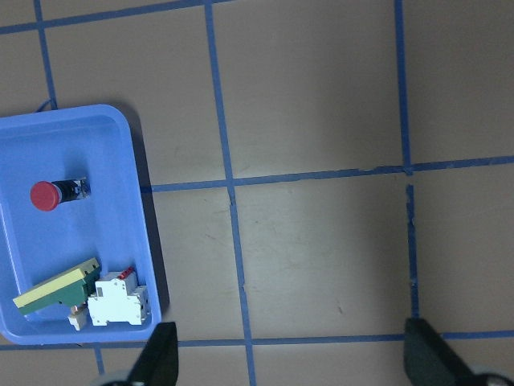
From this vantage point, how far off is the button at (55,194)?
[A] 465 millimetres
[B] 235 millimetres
[A] 465 millimetres
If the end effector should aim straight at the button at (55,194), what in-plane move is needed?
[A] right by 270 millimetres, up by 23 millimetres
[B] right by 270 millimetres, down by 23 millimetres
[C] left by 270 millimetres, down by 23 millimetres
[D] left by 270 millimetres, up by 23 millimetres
[D] left by 270 millimetres, up by 23 millimetres
